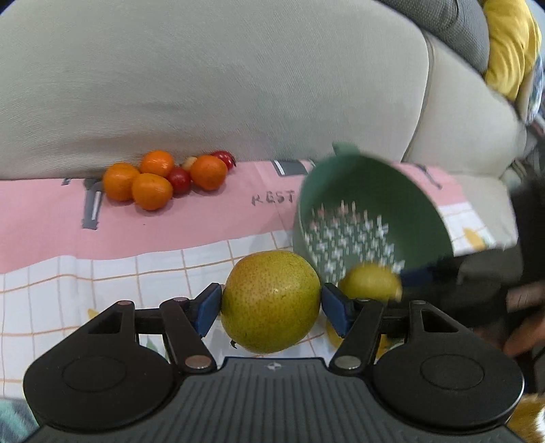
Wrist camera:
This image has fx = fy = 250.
**Please determine whether the point at 290,141 is closer to the camera than the point at 112,62.**
No

**camera to the point at 451,137 longer than camera to the point at 461,215?**
Yes

**In this image, which is closer: the point at 420,136 or the point at 242,339?**
The point at 242,339

**Find the distance between the point at 242,339 and the point at 112,62.**
28.6 centimeters

**In this picture, how far from the camera is the point at 93,187?**
23.4 centimeters

